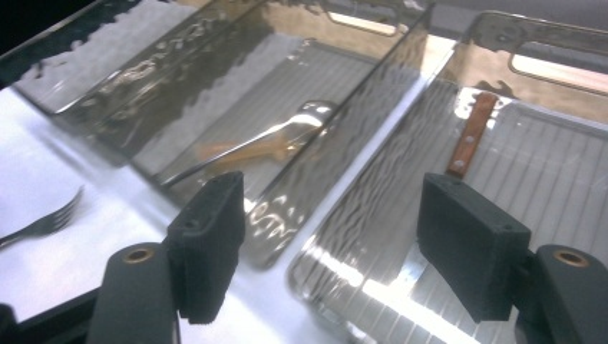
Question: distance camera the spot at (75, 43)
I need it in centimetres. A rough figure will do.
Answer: 36 cm.

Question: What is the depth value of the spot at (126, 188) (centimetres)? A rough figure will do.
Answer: 29 cm.

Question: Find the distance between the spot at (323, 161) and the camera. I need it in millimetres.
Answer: 221 mm.

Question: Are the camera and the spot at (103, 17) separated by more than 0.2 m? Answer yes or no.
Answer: Yes.

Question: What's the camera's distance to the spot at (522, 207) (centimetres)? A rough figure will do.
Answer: 23 cm.

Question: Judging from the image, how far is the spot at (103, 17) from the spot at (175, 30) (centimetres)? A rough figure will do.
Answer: 15 cm.

